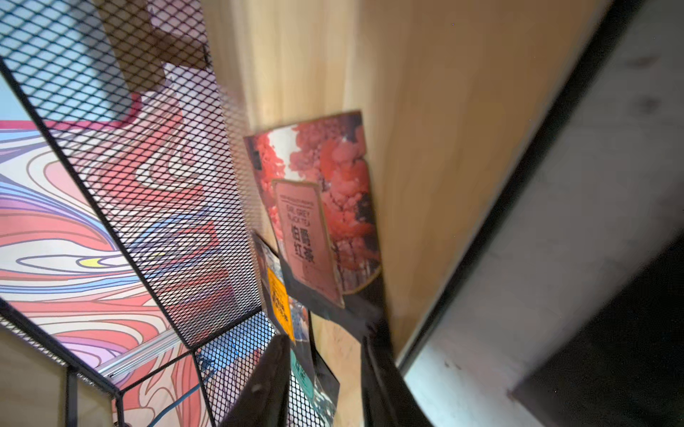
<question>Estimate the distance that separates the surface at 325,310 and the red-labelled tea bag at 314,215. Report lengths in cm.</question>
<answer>5.4 cm</answer>
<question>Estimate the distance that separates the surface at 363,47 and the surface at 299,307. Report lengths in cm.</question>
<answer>13.9 cm</answer>
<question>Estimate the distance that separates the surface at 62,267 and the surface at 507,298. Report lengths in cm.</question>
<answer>67.0 cm</answer>
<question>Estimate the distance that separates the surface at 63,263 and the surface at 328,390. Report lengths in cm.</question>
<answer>56.4 cm</answer>
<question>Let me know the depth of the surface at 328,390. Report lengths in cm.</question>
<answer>17.2 cm</answer>
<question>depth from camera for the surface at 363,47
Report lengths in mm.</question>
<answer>60 mm</answer>
